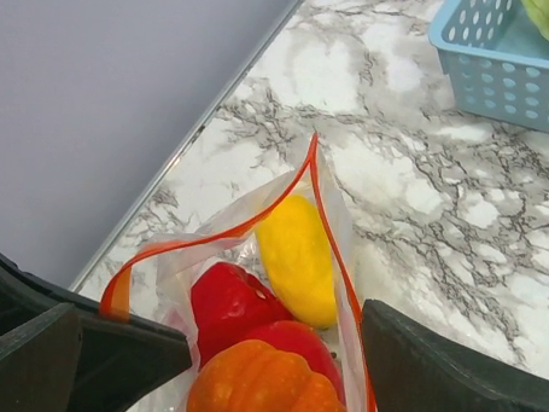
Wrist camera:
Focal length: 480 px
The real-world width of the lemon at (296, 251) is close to 4.9 cm.
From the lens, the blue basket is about 30.2 cm away.
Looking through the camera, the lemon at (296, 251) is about 34.2 cm away.
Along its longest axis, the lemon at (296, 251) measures 9.8 cm.
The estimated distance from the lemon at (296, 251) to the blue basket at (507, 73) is 17.9 cm.
